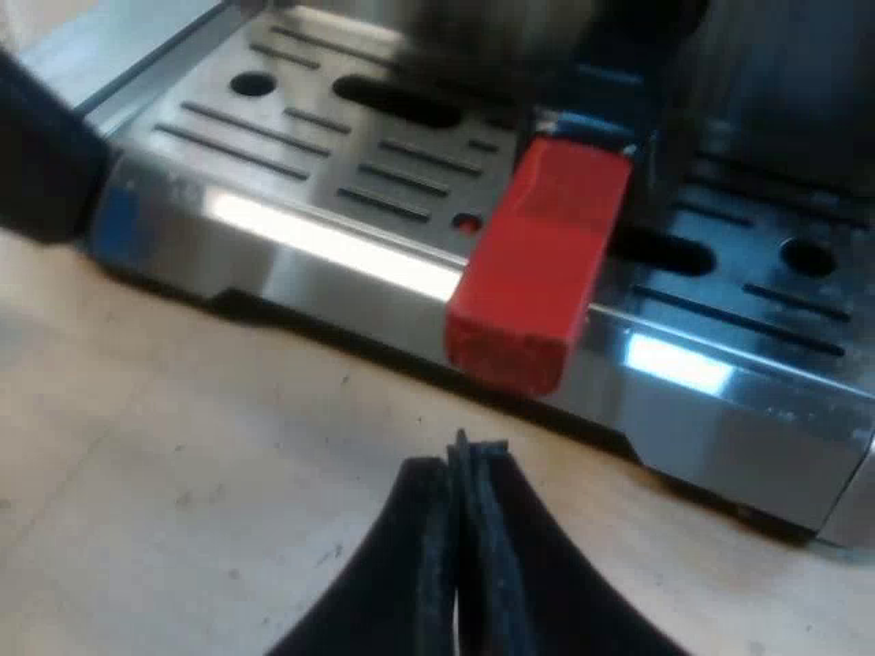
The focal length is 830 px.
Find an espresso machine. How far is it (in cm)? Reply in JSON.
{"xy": [766, 96], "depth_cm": 31.2}
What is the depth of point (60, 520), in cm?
27.2
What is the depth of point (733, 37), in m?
0.303
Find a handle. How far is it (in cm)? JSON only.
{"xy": [533, 274], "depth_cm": 13.7}
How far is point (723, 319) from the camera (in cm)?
26.5
